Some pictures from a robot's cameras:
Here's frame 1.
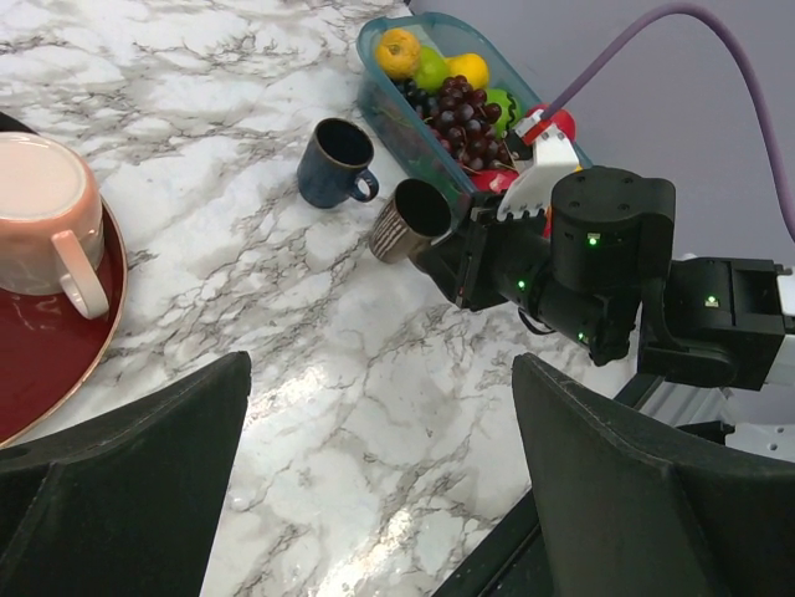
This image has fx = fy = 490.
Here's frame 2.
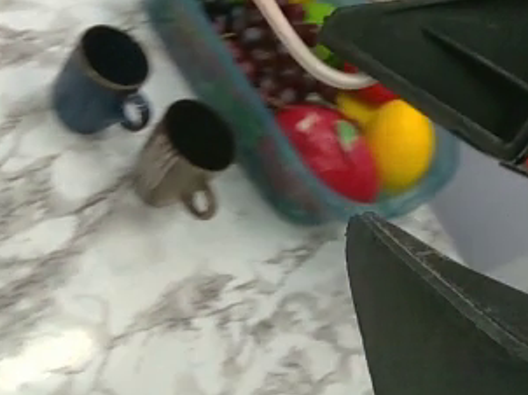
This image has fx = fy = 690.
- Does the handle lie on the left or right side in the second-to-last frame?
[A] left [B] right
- A
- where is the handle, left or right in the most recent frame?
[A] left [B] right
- A
